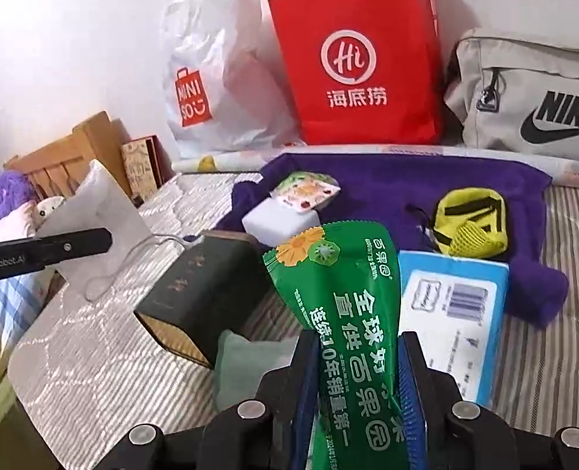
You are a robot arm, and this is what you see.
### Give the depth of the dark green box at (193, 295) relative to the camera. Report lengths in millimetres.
302

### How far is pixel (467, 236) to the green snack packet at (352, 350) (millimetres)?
219

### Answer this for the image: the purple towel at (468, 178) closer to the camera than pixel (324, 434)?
no

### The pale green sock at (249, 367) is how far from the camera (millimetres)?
260

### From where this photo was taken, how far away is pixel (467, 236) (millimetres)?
283

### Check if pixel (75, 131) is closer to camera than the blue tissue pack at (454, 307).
no

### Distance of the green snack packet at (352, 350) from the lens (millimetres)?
112

